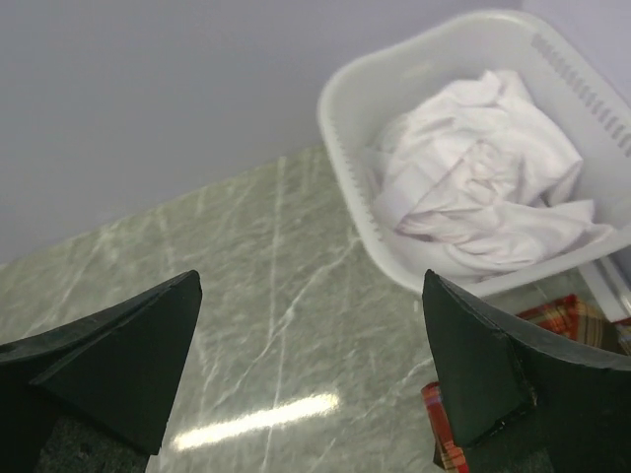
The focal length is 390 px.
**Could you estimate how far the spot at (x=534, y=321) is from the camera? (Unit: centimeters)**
44.3 cm

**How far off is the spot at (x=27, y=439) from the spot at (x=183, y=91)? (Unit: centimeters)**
51.7 cm

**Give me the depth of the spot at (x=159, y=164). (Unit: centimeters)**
61.7 cm

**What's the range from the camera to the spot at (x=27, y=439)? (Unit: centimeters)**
6.6 cm

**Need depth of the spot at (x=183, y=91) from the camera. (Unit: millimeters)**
511 mm

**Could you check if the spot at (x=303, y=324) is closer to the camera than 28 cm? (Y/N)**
N

